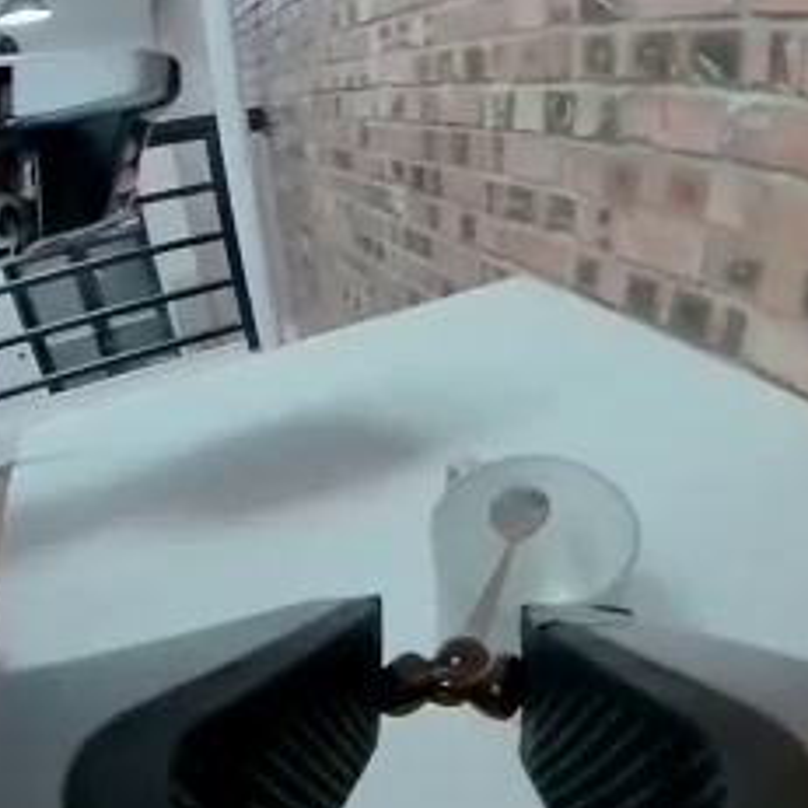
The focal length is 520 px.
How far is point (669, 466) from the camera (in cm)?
35.1
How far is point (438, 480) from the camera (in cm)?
35.6
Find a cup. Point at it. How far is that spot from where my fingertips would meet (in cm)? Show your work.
Where the fingertips would meet: at (414, 585), depth ≈ 10.7 cm
Cup: at (564, 533), depth ≈ 19.3 cm
Forward = object depth - fingertip depth = 19.3 - 10.7 = 8.6 cm
Right of the fingertips ≈ 5.3 cm
Down from the fingertips ≈ 2.2 cm
Straight-line distance = √(forward² + right² + down²) = √(8.6² + 5.3² + 2.2²) = 10.3 cm
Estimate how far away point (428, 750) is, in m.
0.20
